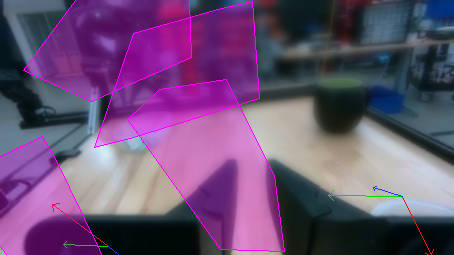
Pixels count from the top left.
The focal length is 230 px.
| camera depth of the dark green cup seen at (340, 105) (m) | 0.461 |
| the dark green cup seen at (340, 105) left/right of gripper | right |
